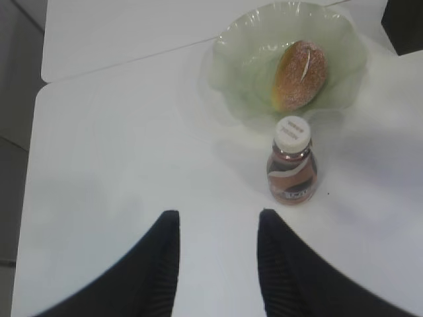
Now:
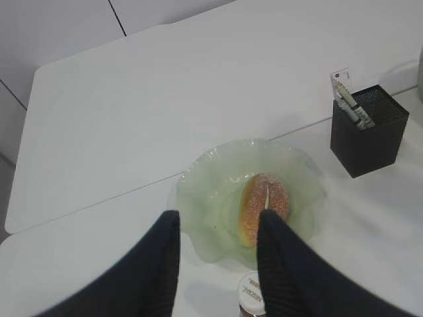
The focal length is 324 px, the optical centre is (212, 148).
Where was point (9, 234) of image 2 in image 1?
[45, 83]
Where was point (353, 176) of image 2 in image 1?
[399, 54]
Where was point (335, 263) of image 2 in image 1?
[362, 133]
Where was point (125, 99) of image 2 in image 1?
out of view
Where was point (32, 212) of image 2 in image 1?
[67, 64]
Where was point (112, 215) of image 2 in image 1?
[145, 73]
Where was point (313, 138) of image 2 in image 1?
[365, 10]
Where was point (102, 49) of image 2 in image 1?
out of view
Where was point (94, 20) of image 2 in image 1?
out of view
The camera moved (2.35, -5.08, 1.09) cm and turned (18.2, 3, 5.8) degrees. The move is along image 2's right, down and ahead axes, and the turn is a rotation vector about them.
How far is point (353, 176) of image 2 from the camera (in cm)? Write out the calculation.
In image 1: (399, 54)
Lens distortion: small
Without the rotation = (399, 54) rotated by (-18.2, -3, -5.8) degrees = (364, 144)
Parallax in y = 144 - 176 = -32 px
Pixels from centre = 144 - 148 = -4 px
Depth = (focal length * move down - pixels from centre * move ahead) / parallax = (324 * (-5.08) - (-4) * 1.09) / (-32) = (-1645.92 - (-4.36)) / (-32) = -1641.56 / (-32) = 51.3 cm
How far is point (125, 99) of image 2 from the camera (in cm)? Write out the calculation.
In image 1: out of view, so can't triangulate
Depth by eye ≈ 79.9 cm
